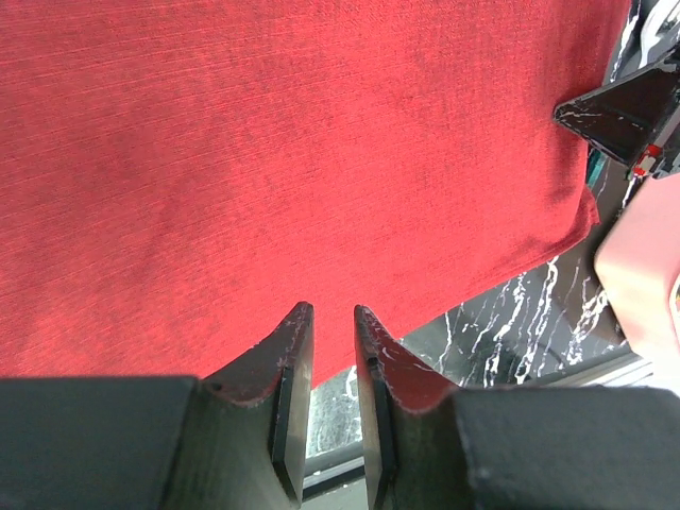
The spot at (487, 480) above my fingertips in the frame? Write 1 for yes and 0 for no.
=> 0.
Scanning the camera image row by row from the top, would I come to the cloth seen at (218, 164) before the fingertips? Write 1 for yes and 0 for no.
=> 1.
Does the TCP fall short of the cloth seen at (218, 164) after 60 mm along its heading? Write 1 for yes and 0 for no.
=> 1
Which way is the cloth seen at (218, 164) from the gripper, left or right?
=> Left.
